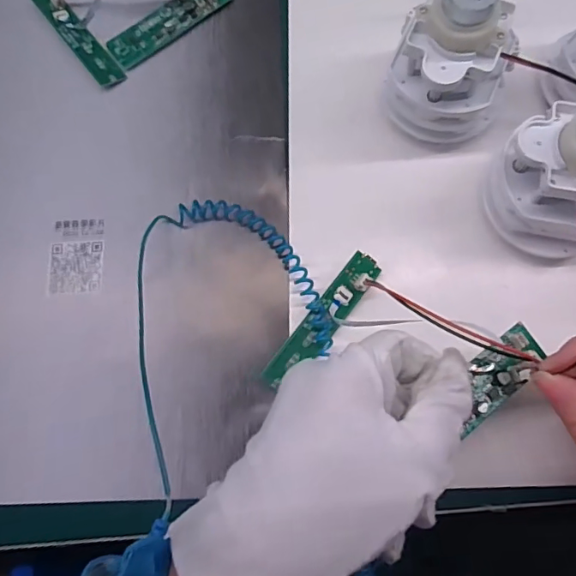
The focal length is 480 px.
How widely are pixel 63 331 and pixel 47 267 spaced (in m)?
0.038

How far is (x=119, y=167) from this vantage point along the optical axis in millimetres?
285

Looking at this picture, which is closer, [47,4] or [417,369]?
[417,369]

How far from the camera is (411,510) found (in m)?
0.162

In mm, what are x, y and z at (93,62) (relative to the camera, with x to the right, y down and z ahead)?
(-118, -139, 297)

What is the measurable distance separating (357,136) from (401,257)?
7.8 centimetres

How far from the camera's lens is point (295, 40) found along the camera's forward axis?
29.3 centimetres

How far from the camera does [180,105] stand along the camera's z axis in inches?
11.48

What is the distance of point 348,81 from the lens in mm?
286

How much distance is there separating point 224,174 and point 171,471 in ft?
0.526

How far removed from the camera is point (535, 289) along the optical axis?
0.248 m

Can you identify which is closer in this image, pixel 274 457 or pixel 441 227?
pixel 274 457

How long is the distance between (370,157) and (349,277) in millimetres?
79

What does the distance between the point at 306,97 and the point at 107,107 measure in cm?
12.0

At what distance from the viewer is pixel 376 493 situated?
16.2 centimetres

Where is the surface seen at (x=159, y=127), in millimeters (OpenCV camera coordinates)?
(-76, -97, 290)

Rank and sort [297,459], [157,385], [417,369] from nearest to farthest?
[297,459], [417,369], [157,385]

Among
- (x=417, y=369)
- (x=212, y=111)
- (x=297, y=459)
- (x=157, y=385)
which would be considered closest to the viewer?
(x=297, y=459)

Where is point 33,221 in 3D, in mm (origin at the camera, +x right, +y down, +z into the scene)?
(-143, -39, 283)

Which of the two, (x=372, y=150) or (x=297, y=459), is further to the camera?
(x=372, y=150)

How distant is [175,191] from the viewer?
10.98 inches

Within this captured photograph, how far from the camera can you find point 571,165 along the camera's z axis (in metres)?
0.197

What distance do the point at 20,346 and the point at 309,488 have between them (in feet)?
0.615
